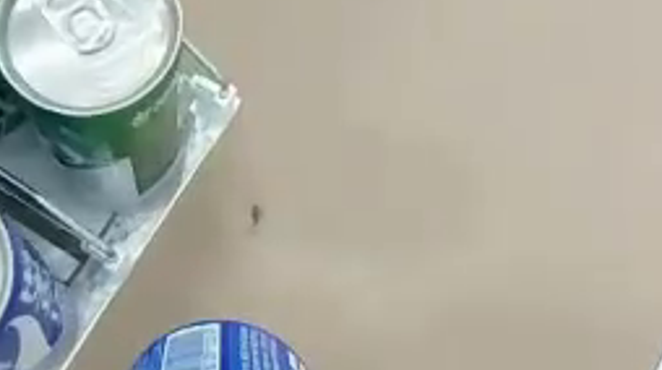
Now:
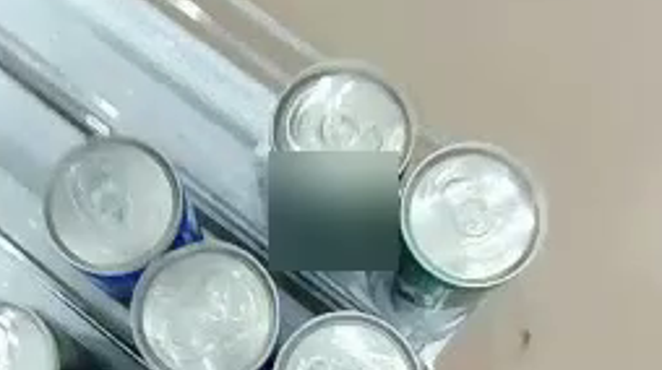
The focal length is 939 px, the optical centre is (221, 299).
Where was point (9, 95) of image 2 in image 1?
out of view
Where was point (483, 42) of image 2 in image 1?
out of view
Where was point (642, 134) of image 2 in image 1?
out of view
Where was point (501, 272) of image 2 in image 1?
[127, 94]
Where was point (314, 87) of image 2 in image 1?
out of view
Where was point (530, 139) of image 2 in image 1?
out of view
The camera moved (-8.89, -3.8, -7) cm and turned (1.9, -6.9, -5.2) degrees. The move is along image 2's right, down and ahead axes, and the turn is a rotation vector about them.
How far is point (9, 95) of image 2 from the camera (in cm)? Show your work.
Same point in image 1: out of view, so can't triangulate
Depth by eye ≈ 48.6 cm
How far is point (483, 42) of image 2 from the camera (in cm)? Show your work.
Same point in image 1: out of view, so can't triangulate
Depth by eye ≈ 47.5 cm
